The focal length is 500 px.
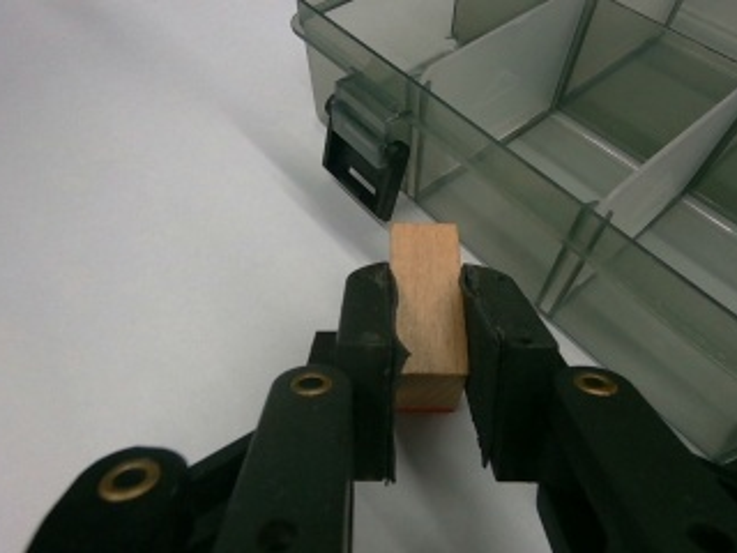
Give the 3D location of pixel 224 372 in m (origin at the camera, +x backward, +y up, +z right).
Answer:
(-0.118, -0.022, -0.034)

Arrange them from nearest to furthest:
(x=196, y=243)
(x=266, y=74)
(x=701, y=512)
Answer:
1. (x=701, y=512)
2. (x=196, y=243)
3. (x=266, y=74)

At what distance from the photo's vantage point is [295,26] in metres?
0.133

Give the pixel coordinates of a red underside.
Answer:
[427,411]

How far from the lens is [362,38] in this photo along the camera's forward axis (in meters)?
0.151

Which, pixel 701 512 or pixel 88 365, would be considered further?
pixel 88 365

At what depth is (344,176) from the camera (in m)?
0.140

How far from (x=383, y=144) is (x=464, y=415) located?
0.215ft

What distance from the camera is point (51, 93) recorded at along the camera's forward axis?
175 millimetres

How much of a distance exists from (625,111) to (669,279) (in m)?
0.082

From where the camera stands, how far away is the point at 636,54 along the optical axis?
130 mm

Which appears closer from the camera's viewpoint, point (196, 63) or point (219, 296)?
point (219, 296)

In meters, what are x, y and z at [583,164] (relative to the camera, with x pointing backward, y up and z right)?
(-0.151, 0.034, 0.066)

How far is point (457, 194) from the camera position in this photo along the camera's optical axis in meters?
0.120

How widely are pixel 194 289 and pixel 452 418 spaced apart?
0.072 metres

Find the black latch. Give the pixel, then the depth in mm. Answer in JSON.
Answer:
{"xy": [365, 157], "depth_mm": 126}

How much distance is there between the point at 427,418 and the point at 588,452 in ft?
0.195

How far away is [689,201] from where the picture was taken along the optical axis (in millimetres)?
140

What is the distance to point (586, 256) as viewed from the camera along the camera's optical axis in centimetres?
9.5
